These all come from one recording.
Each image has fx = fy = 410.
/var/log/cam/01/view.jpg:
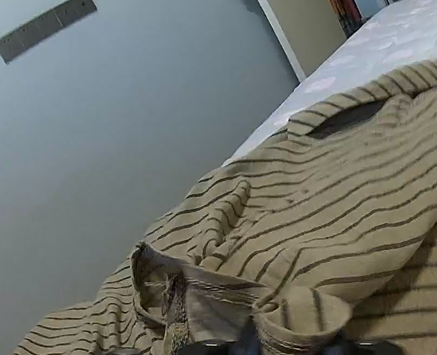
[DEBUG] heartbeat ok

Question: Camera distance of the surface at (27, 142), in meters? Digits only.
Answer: 1.20

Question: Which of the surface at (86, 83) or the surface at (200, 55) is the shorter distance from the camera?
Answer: surface at (86, 83)

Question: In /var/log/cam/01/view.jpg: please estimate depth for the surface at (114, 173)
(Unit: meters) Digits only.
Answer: 1.36

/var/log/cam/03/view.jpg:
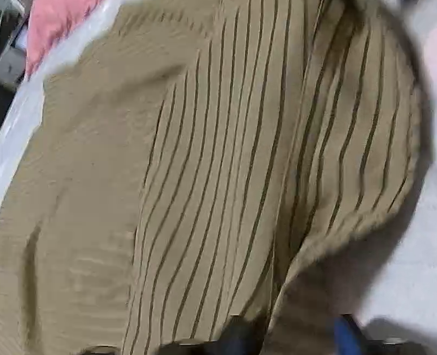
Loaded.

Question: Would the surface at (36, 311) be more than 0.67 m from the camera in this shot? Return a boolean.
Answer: false

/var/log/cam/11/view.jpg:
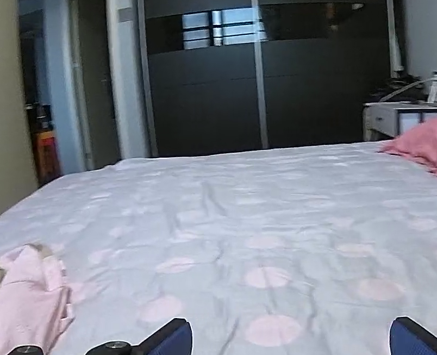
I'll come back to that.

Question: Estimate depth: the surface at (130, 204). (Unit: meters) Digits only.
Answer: 1.14

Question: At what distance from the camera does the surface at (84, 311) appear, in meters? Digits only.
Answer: 0.58

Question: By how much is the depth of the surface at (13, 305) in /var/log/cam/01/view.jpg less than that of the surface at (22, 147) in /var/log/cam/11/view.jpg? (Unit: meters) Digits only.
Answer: 1.46

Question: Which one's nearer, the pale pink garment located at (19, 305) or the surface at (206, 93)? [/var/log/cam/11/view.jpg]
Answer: pale pink garment located at (19, 305)

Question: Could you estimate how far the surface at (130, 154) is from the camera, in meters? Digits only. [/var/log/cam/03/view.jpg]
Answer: 0.38

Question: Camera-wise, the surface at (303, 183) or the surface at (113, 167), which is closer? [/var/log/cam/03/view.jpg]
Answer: surface at (303, 183)

